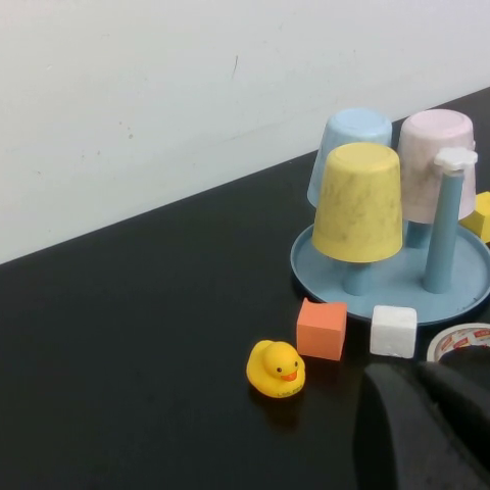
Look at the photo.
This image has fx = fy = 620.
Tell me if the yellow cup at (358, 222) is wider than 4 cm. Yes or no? Yes
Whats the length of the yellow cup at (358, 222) Maybe 10.9 cm.
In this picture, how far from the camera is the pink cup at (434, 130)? Somewhere near 58.2 cm.
